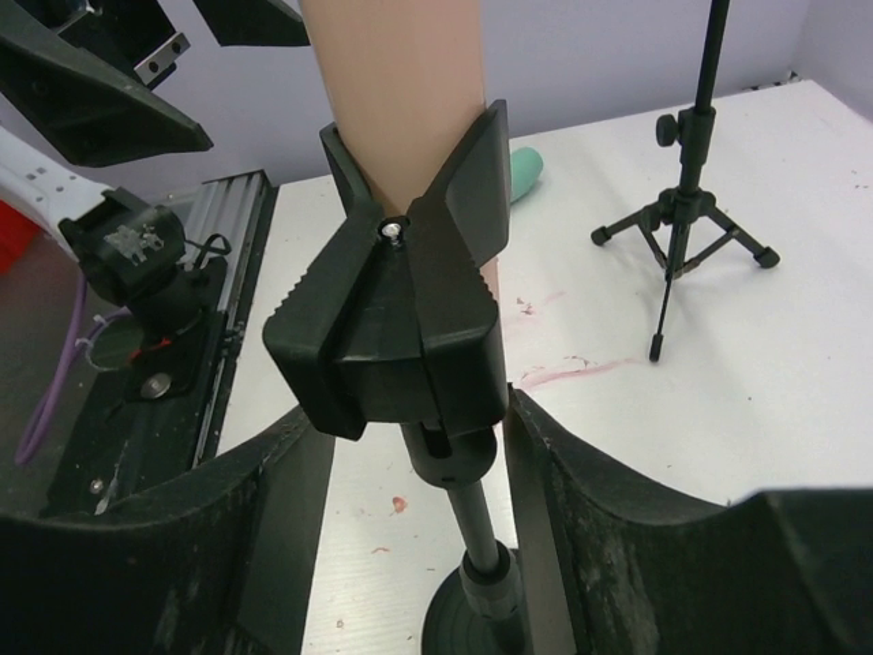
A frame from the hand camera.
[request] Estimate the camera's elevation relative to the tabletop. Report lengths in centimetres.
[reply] The camera is at 36.6 cm.
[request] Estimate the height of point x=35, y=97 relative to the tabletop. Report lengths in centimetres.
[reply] It's 29.1 cm up.
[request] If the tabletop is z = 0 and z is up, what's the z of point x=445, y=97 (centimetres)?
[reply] It's 31.9 cm up.
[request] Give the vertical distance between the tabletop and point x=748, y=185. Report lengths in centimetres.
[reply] Its height is 0.0 cm.
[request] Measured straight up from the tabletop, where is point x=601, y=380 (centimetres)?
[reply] Its height is 0.0 cm.
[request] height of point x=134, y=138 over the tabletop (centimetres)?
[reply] Its height is 26.6 cm.
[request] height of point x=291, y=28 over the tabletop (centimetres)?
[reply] It's 27.7 cm up.
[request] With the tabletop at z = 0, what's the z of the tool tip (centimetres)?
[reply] The drop is 24.5 cm.
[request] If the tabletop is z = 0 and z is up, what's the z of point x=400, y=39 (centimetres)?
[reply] Its height is 33.2 cm.
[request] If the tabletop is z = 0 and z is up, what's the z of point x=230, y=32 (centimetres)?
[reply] Its height is 27.5 cm.
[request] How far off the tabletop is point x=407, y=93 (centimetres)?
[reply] Its height is 32.2 cm.
